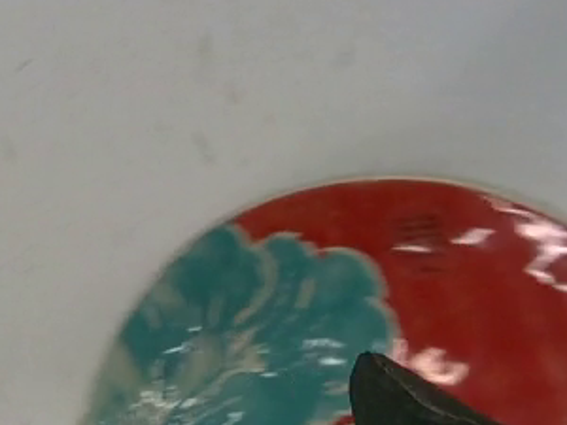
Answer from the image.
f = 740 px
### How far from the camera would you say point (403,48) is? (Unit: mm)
283 millimeters or so.

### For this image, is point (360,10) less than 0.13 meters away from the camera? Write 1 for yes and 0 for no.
0

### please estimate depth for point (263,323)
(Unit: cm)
Depth: 26.2 centimeters.

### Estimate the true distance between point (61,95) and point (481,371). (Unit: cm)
roughly 21.5 centimeters

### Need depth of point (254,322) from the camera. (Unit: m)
Depth: 0.263 meters.

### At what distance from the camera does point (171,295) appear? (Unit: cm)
It's 26.5 centimeters away.

